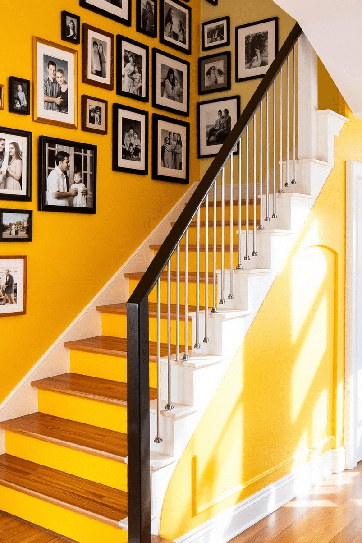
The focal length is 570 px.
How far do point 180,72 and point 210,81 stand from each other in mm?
322

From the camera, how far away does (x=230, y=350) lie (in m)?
2.92

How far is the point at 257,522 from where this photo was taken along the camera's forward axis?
10.3ft

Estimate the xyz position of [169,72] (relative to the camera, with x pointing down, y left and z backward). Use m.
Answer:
(-1.65, 0.09, -4.71)

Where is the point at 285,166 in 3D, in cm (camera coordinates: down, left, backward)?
(-67, -66, -361)

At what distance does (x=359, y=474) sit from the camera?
384cm

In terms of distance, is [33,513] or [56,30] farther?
[56,30]

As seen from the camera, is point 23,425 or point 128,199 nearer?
point 23,425

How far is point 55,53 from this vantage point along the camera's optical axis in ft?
12.1

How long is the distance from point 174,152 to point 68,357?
77.8 inches

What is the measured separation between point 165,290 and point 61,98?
57.3 inches

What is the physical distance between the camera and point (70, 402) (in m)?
3.37

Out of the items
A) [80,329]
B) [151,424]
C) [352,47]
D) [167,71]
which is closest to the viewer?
[151,424]

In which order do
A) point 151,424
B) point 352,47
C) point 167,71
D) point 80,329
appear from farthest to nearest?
point 167,71, point 80,329, point 352,47, point 151,424

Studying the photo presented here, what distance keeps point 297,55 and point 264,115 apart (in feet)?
4.07

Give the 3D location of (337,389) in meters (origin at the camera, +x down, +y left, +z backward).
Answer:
(0.82, -1.08, -3.93)

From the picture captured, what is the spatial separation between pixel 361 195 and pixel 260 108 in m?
1.26

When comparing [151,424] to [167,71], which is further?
[167,71]

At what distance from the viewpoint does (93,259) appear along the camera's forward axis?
4.03m

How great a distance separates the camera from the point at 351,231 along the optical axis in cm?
392

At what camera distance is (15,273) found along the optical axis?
11.4ft

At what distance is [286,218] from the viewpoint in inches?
132

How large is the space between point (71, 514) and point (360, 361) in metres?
2.30
